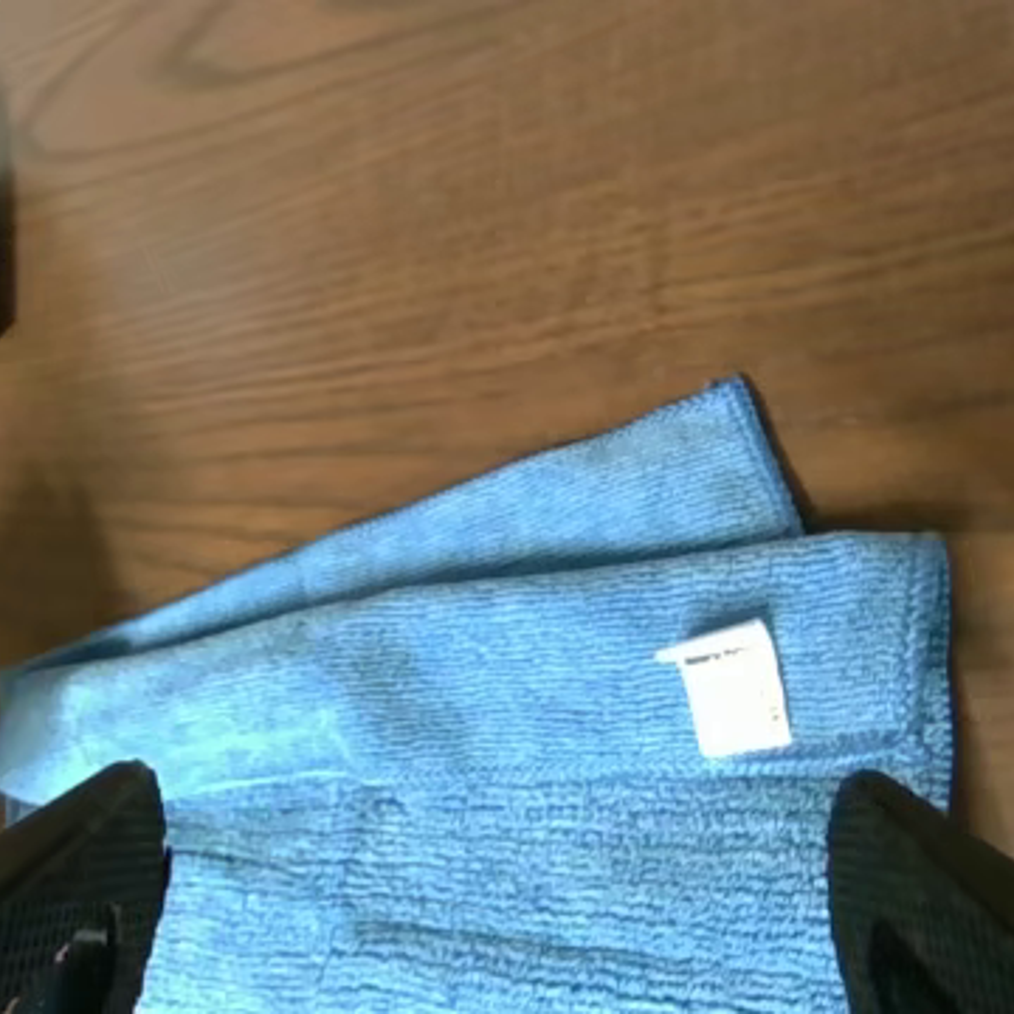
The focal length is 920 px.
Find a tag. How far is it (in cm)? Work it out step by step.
Pixel: (728, 691)
Endpoints: (708, 621), (743, 752)
Apparent size = sqrt((743 - 708)**2 + (752 - 621)**2) = 136 px
True size ~ 2.9 cm
Distance = focal length * true size / apparent size = 920 * 2.9 / 136 = 19.6 cm
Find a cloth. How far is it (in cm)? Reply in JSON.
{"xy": [497, 736], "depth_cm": 23.0}
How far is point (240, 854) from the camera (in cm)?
27.0
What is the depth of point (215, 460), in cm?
32.2
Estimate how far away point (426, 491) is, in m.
0.269
